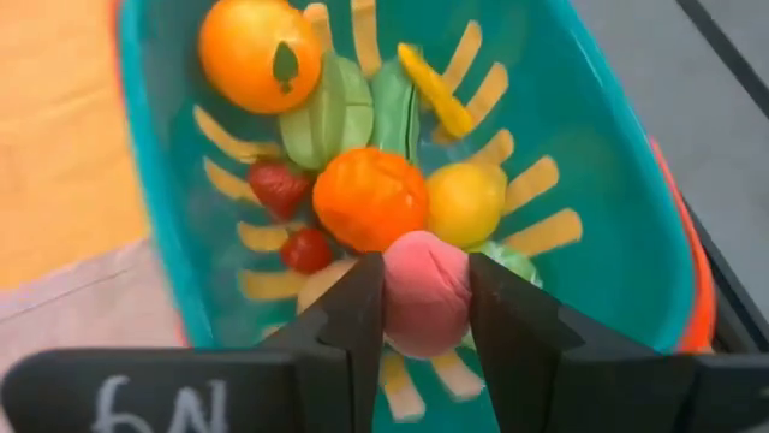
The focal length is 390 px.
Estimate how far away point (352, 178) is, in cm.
16.6
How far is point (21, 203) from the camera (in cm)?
21.3
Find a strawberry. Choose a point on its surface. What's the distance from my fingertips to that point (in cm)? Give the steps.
Where the fingertips would meet: pixel (420, 280), depth ≈ 10.9 cm
Strawberry: pixel (279, 182), depth ≈ 20.2 cm
Ahead = object depth - fingertip depth = 20.2 - 10.9 = 9.3 cm
Right of the fingertips ≈ -6.4 cm
Down from the fingertips ≈ -3.5 cm
Distance = √(ahead² + right² + down²) = √(9.3² + (-6.4)² + (-3.5)²) = 11.8 cm
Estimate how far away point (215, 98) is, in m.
0.18
